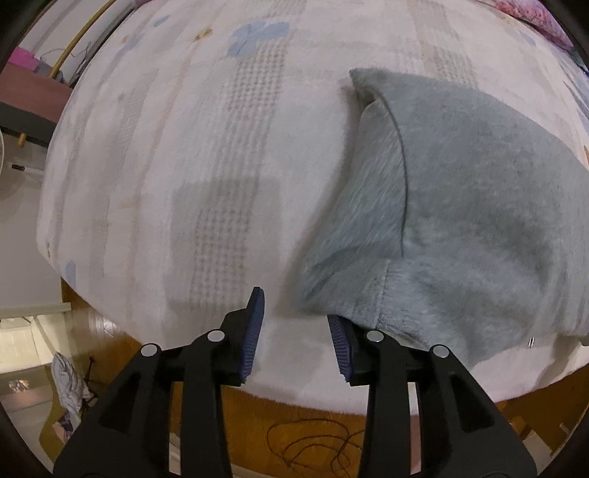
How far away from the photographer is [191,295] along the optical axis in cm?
19.3

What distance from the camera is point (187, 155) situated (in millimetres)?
199

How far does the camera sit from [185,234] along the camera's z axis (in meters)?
0.195

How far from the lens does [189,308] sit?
0.194m

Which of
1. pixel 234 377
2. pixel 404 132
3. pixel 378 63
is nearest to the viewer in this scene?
pixel 234 377

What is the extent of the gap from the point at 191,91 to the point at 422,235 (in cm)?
27.7

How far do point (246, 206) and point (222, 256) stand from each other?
0.155 ft

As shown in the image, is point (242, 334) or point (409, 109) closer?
point (242, 334)

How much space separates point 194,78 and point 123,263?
24.3cm

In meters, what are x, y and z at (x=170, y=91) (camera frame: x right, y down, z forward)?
(-0.161, -0.190, 0.214)

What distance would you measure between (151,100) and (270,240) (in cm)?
26.5

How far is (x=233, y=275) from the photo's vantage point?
0.600 feet

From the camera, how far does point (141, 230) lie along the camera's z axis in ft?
0.687

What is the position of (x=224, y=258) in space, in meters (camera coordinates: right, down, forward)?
(-0.060, 0.017, 0.186)

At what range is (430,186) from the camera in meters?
0.123

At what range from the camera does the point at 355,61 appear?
16.1cm

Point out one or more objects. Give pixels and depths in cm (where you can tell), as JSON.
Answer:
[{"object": "grey fleece garment", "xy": [460, 206]}, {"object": "pink quilt", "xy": [537, 18]}, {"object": "bedspread", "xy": [221, 147], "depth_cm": 19.1}]

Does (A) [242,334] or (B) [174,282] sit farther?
(B) [174,282]
